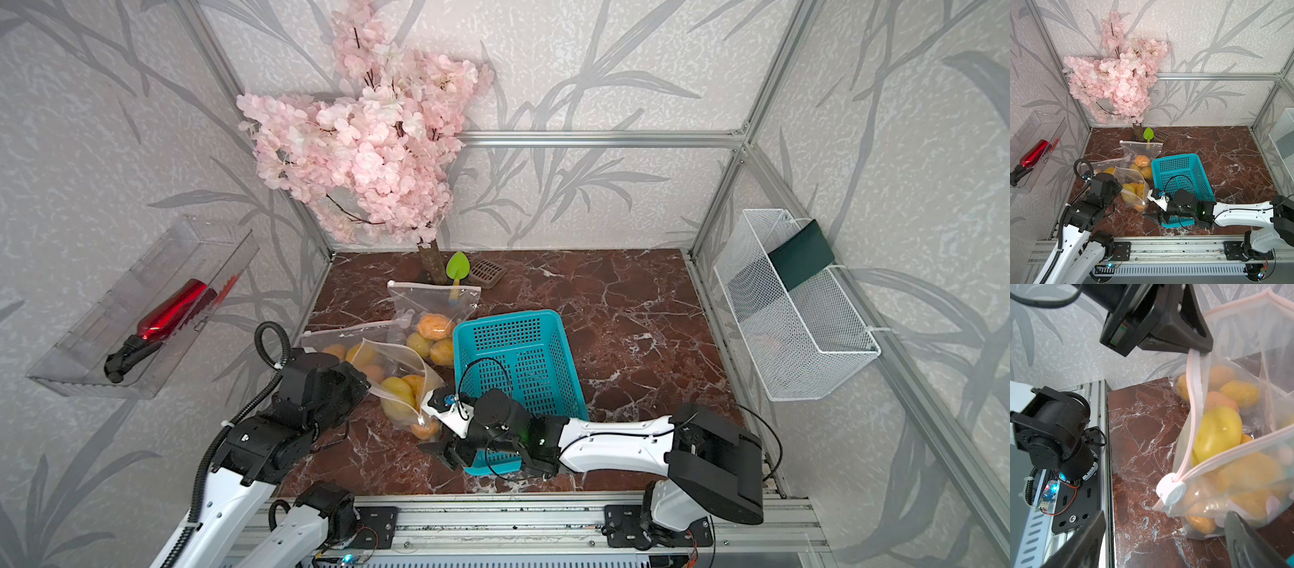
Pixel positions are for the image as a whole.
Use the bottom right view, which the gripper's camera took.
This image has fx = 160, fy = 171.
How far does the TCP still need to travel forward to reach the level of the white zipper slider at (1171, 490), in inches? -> 1.3
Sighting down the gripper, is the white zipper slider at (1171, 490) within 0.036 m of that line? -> yes
